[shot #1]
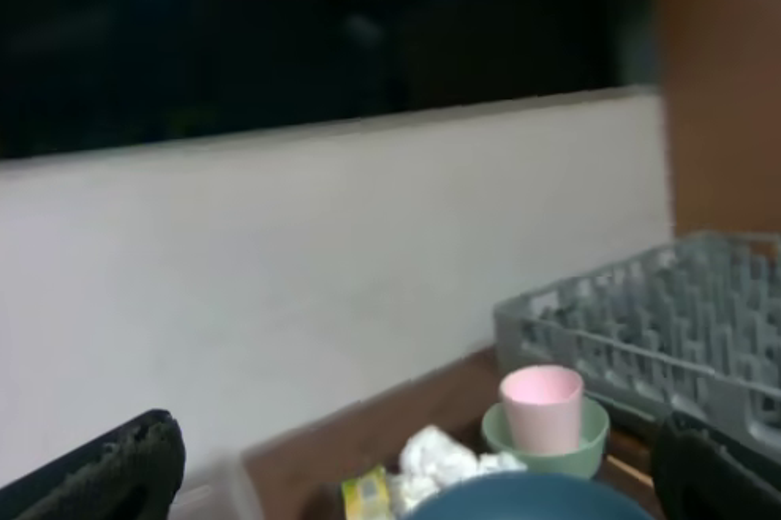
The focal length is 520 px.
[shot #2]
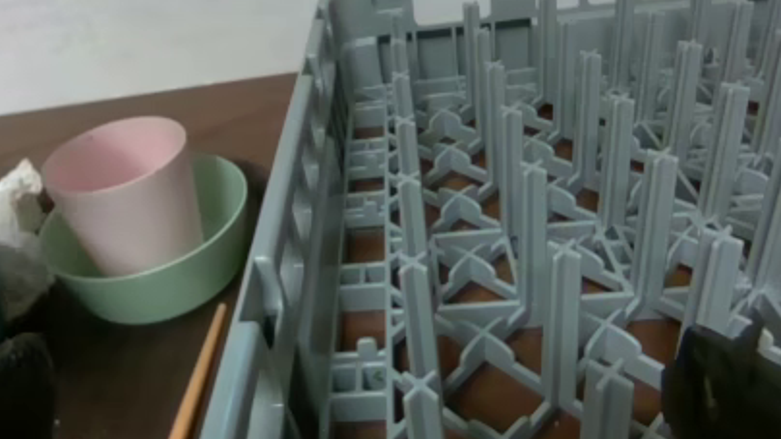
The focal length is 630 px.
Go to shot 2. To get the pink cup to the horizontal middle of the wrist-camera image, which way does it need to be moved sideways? Right.
